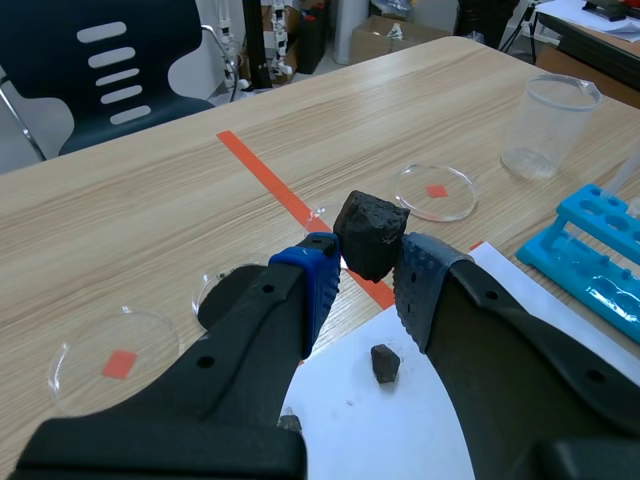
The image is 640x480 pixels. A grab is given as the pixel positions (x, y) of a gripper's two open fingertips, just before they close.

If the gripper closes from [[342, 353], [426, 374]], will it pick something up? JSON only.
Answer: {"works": true}

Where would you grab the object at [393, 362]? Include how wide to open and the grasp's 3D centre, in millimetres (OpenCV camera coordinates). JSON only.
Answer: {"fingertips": [[357, 365], [411, 365]], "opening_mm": 41, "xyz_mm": [46, 89, 295]}

